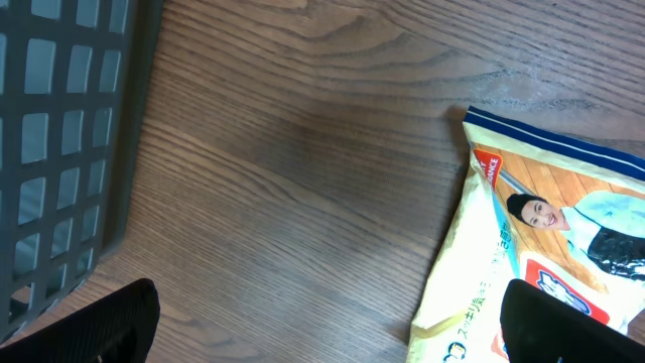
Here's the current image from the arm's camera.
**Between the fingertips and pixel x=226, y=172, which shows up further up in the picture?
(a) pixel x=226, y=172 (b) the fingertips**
a

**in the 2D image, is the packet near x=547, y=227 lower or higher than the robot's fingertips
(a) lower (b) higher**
b

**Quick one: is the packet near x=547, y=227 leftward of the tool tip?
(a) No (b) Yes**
a

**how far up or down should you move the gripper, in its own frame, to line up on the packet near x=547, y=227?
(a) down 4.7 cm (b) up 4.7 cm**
a

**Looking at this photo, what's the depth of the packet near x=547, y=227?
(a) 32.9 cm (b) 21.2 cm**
b

